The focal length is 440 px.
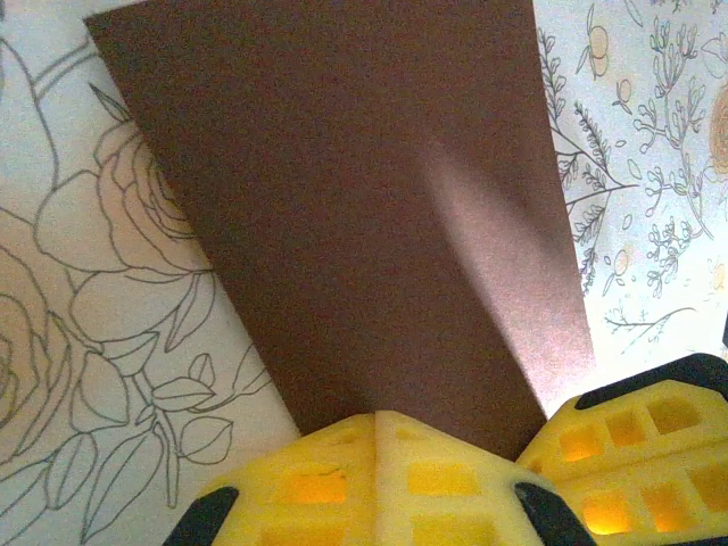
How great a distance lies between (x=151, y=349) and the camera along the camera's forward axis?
0.225 ft

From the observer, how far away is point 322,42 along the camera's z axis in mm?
77

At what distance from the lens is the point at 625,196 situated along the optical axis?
0.476ft

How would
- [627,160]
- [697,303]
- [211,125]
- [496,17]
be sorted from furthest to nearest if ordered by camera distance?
[697,303]
[627,160]
[496,17]
[211,125]

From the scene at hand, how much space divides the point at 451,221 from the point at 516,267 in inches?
1.10

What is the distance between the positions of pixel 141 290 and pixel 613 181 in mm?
138

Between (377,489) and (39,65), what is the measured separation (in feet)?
0.238

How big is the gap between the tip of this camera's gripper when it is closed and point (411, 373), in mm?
15

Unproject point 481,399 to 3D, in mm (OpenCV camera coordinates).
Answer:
(29, 33, 114)

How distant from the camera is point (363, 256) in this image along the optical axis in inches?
3.44

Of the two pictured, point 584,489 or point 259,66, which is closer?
point 259,66

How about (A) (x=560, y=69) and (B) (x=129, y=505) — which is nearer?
(B) (x=129, y=505)

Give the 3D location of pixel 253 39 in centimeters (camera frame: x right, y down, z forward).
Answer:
(-1.8, -3.7, 7.0)

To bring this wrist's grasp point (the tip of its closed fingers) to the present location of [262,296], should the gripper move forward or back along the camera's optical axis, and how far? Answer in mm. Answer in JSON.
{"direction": "back", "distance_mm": 17}

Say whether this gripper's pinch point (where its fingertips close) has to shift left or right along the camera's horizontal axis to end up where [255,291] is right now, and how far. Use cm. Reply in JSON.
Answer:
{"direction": "left", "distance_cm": 2.1}

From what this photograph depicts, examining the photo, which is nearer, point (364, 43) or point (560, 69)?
point (364, 43)

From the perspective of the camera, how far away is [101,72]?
0.198 feet

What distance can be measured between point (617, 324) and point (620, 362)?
1.5cm

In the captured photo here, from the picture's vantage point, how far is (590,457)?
0.113 meters

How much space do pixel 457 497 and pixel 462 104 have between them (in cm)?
7.8

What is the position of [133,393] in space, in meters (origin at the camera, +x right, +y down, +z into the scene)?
(-0.036, 0.018, 0.068)

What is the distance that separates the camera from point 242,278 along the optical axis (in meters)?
0.075

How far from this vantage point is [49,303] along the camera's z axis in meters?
0.060

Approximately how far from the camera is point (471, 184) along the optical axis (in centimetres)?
10.2

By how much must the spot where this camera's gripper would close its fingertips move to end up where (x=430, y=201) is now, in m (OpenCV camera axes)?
(0.012, -0.050, 0.002)

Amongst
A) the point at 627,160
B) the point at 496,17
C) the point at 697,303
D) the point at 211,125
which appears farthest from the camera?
the point at 697,303

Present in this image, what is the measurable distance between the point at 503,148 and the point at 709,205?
138mm
